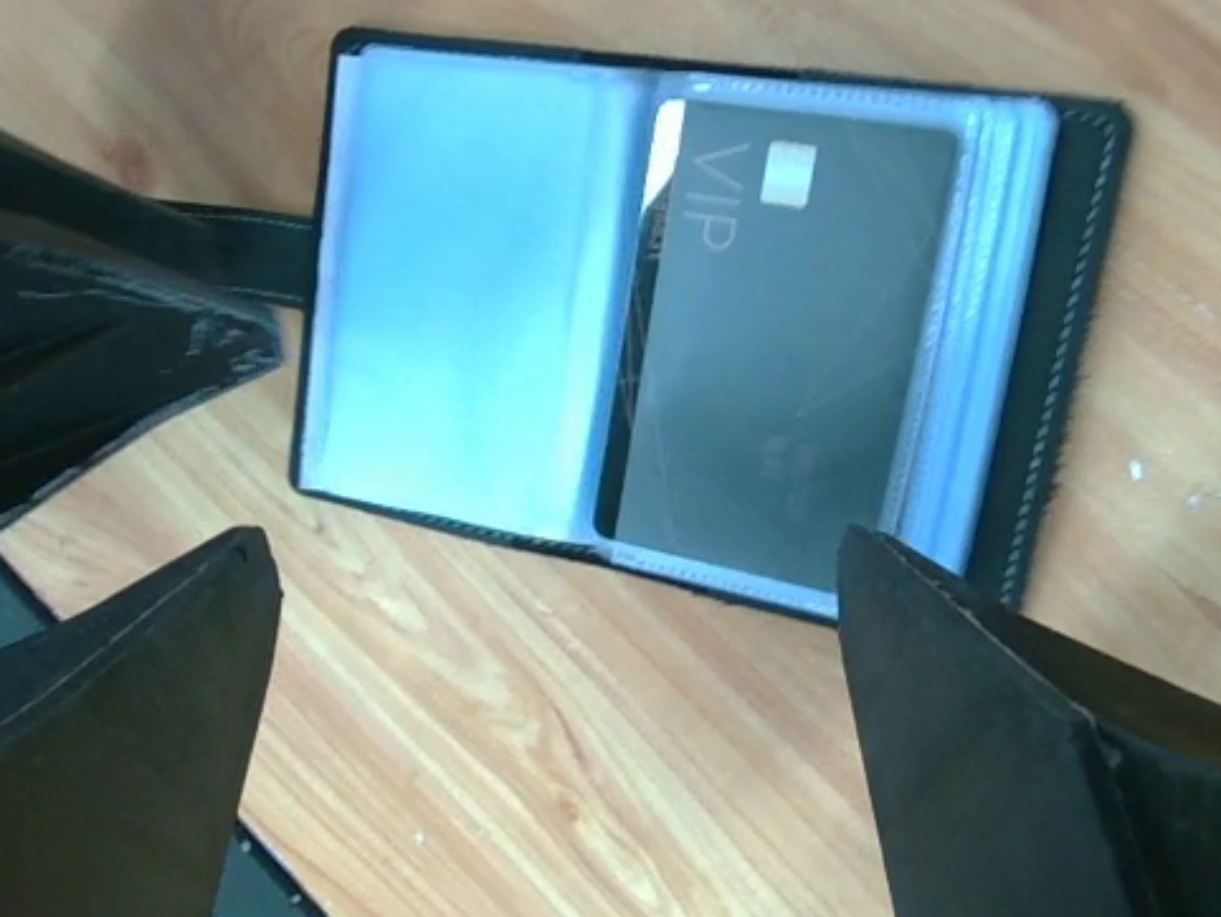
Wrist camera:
If the photo were rotated a quarter turn clockwise, would the stitched black cover at column 1090, row 120 end up nearer the bottom or top?
Answer:
bottom
The stitched black cover at column 1090, row 120 should sit in the middle of the final image. Trimming is not allowed, only adding canvas: which side, right or left?
Answer:
right
